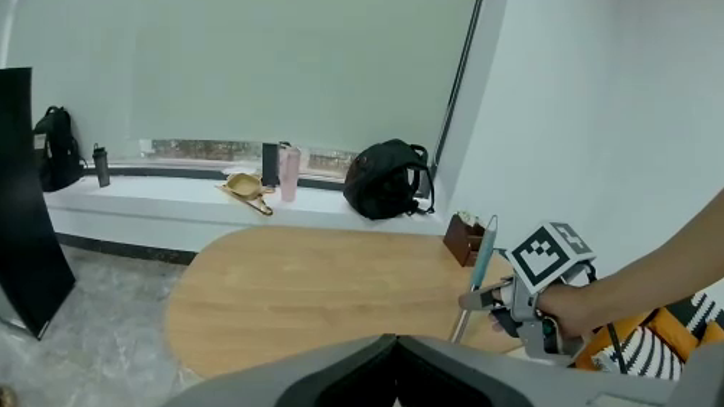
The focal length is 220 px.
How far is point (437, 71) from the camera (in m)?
0.962
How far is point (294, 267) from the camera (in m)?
0.505
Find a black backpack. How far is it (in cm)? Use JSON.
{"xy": [378, 188], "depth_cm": 92.2}
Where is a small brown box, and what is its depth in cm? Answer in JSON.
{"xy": [465, 238], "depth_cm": 67.5}
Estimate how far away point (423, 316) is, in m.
0.462
